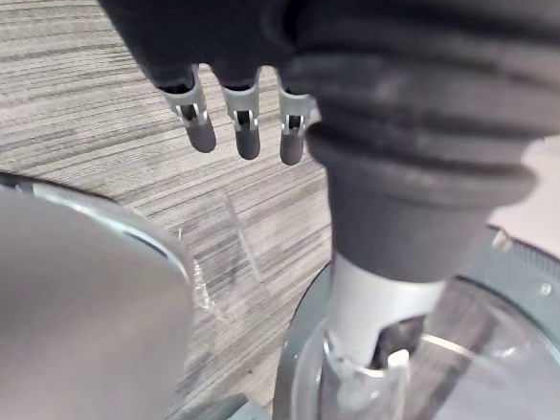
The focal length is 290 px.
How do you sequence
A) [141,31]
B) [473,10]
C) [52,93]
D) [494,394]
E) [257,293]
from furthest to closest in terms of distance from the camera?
1. [257,293]
2. [52,93]
3. [494,394]
4. [141,31]
5. [473,10]

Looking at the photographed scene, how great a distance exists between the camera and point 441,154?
0.051 m

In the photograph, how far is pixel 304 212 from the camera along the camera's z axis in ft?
2.466

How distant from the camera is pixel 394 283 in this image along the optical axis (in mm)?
68

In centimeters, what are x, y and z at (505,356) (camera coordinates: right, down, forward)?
(13.4, 8.7, 16.9)

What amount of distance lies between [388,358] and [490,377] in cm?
14.6

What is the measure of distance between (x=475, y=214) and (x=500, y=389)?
0.590 ft

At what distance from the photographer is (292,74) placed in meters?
0.062

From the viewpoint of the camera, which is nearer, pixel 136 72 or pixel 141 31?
pixel 141 31

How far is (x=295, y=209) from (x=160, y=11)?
2.231 feet

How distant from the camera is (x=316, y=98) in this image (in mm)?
59

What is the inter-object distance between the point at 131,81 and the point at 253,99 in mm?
499

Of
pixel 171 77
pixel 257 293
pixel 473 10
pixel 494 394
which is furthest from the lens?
pixel 257 293

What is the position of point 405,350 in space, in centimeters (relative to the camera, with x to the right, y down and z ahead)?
(3.4, 3.9, 7.9)

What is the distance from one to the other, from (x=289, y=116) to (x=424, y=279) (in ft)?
0.356

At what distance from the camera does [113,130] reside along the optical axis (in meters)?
0.512

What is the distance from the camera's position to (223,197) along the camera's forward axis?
62.3 cm

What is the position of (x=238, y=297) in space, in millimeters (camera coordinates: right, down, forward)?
(-90, 189, 627)

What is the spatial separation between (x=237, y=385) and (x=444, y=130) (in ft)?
2.267

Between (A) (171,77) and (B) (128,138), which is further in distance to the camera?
(B) (128,138)

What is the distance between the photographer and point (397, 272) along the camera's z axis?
0.066m

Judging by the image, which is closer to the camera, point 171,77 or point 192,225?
point 171,77

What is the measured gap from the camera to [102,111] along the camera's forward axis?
1.655 feet
